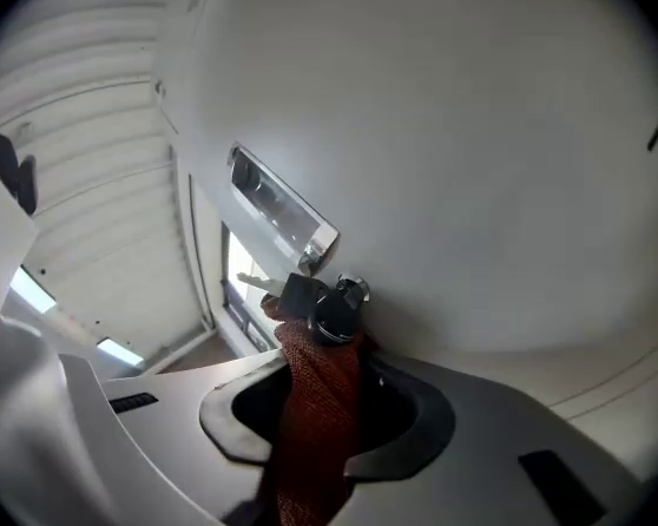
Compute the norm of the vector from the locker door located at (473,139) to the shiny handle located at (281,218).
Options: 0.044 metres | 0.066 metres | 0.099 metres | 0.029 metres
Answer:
0.099 metres
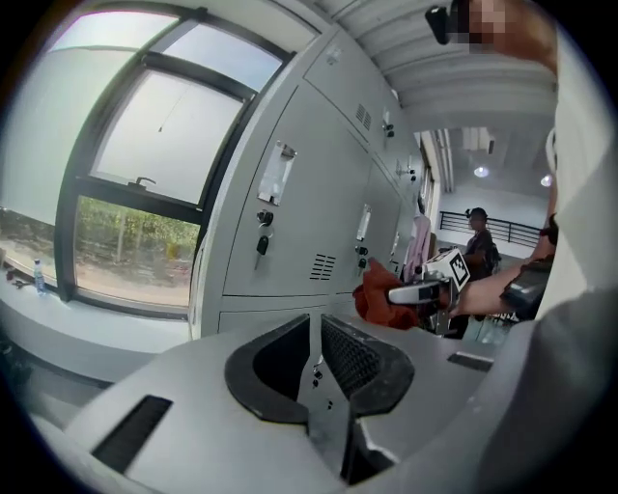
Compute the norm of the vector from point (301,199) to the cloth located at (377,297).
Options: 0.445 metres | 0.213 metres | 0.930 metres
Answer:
0.213 metres
